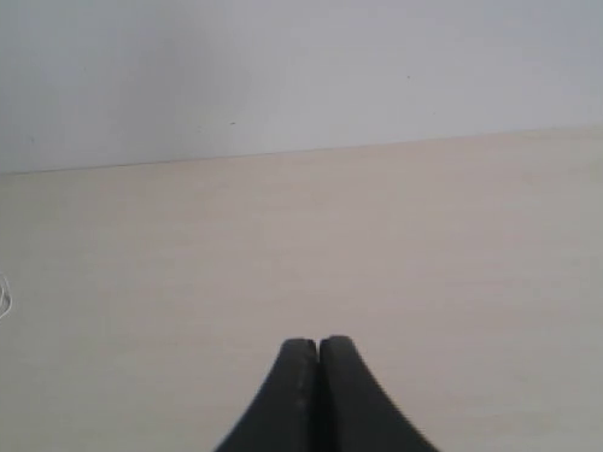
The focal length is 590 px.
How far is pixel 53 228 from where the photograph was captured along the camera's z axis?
1.971 ft

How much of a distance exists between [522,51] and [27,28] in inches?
20.70

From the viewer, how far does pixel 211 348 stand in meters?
0.42

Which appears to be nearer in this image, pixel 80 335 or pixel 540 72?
pixel 80 335

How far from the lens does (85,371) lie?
16.42 inches

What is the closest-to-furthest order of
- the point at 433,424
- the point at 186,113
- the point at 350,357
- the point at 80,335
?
the point at 350,357 < the point at 433,424 < the point at 80,335 < the point at 186,113

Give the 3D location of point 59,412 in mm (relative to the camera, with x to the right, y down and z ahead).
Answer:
(-154, 119, 386)

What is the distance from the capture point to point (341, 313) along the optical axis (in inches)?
17.35

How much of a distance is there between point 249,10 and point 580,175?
37.5 cm

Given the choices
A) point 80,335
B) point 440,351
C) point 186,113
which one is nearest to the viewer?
point 440,351

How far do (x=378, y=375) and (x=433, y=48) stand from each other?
385 mm

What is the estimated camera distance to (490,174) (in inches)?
24.06

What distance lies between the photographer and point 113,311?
0.47 meters

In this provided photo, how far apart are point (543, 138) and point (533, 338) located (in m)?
0.35

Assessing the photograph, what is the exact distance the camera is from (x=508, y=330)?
16.13 inches

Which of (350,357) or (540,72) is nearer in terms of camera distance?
(350,357)

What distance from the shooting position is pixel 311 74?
650 mm

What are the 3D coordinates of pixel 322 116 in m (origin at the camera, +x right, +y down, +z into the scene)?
(0.024, -0.126, 0.678)

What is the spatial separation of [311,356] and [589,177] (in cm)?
55.9

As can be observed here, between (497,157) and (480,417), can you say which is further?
(497,157)

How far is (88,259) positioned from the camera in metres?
0.54

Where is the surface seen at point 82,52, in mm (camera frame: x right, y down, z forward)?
(-238, -189, 650)

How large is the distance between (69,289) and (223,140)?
270 mm
